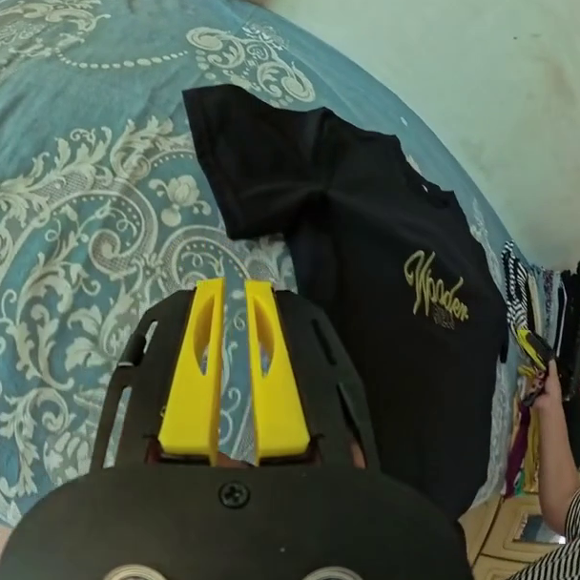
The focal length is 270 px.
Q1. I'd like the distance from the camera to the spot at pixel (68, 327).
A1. 15.3cm

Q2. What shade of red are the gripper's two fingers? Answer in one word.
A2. Yellow

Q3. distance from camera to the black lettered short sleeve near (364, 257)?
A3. 34.1cm

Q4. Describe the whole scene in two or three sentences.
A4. A black T-shirt with gold lettering on the chest is laid out on a blue cloth with pale scrolling floral patterns. A black gripper with two yellow fingers reaches in from the bottom of the view. On the right, a person's hand holds another black and yellow device near some hanging fabrics, with a pale wall above.

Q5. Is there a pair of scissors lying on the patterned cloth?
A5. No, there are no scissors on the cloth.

